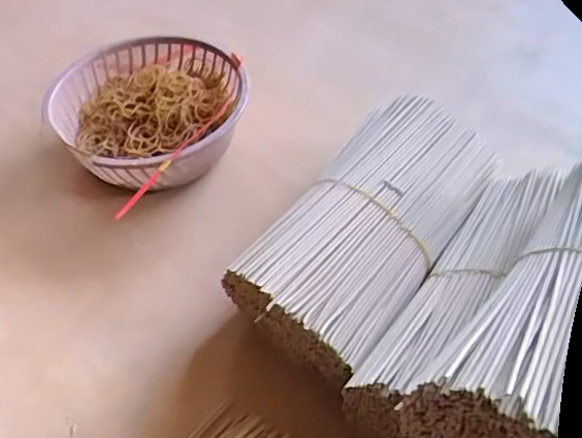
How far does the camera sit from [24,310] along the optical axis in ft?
2.125

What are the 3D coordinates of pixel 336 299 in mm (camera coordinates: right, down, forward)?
(42, 72, 525)

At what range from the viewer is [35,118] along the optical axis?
2.754ft

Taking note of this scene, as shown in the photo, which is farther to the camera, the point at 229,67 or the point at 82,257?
the point at 229,67

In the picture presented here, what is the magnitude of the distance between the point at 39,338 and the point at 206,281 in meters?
0.185

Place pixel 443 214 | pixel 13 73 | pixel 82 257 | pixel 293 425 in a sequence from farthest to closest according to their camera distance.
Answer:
pixel 13 73
pixel 82 257
pixel 443 214
pixel 293 425

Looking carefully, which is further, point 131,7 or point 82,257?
point 131,7

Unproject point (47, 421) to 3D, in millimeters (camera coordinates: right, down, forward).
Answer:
(-233, 194, 555)

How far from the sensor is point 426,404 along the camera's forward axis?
0.383 m

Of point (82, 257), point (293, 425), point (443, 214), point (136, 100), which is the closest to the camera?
point (293, 425)

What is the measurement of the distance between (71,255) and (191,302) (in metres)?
0.173

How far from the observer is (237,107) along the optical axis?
2.302ft

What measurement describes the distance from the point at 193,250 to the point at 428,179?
277mm

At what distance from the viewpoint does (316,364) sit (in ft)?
1.788

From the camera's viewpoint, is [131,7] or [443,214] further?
[131,7]

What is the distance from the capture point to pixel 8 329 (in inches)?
24.80

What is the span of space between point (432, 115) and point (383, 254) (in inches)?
7.19

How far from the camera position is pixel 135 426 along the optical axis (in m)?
0.559

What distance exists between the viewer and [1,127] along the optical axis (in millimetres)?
858

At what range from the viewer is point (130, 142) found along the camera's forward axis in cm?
74.8

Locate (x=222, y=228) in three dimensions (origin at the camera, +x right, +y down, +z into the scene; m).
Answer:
(-0.081, 0.012, 0.687)

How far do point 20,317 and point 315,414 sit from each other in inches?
13.54

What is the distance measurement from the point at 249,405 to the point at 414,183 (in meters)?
0.277
